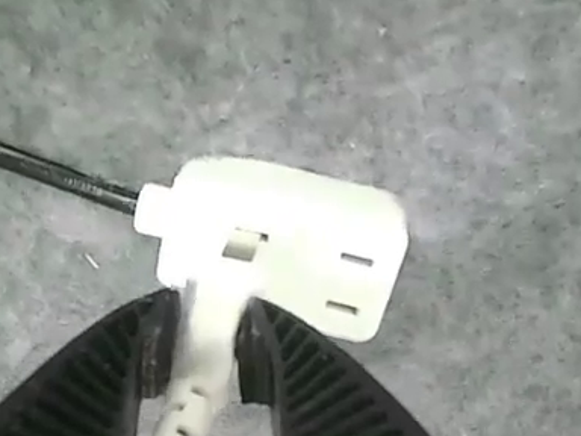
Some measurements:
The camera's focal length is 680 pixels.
In this photo, of pixel (26, 273) and the white plug at (186, 403), the more distant one is pixel (26, 273).
The photo places the grey mat at (516, 21) at a depth of 12.6 centimetres.
Measured point to point, the grey mat at (516, 21) and pixel (86, 28) are 8.1 centimetres apart.
